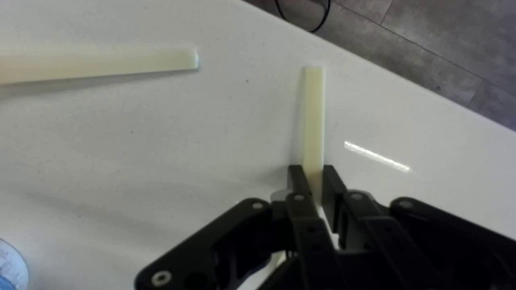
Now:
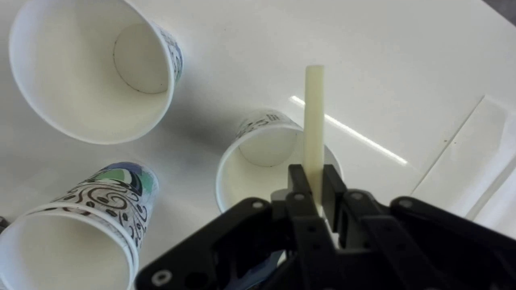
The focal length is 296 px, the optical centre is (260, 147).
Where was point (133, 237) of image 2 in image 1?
out of view
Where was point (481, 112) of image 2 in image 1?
hidden
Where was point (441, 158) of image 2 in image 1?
out of view
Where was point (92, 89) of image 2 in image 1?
out of view
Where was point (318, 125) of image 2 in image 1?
moved
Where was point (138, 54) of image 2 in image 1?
out of view
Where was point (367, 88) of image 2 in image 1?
hidden
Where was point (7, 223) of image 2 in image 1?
out of view
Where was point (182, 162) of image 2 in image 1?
out of view
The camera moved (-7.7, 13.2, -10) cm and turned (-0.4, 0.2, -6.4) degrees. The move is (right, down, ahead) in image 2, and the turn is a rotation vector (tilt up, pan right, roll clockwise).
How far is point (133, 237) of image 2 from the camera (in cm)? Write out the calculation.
Match in image 1: out of view, so can't triangulate
Depth by eye ≈ 21.3 cm
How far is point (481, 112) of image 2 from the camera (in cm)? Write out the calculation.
Match in image 1: hidden, so can't triangulate
Depth by eye ≈ 31.0 cm
